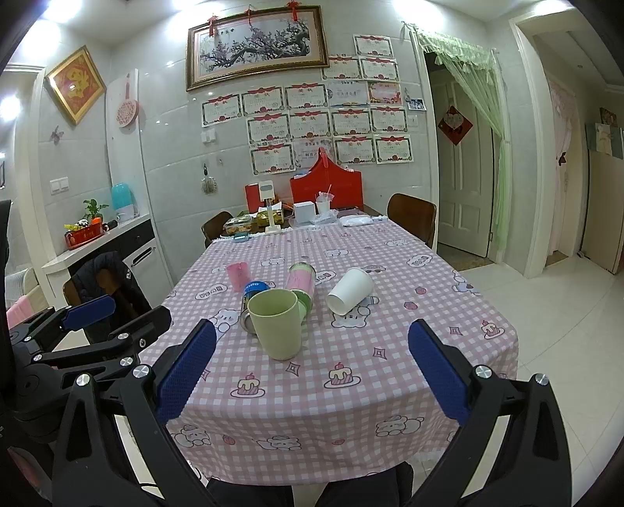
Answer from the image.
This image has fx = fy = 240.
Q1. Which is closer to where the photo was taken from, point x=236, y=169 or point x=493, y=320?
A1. Point x=493, y=320

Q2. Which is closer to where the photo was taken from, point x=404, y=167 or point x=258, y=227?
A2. Point x=258, y=227

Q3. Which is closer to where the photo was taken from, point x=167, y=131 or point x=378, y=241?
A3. Point x=378, y=241

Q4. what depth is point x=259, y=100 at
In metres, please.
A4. Approx. 1.32 m

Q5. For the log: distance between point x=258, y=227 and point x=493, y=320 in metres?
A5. Approx. 1.10 m

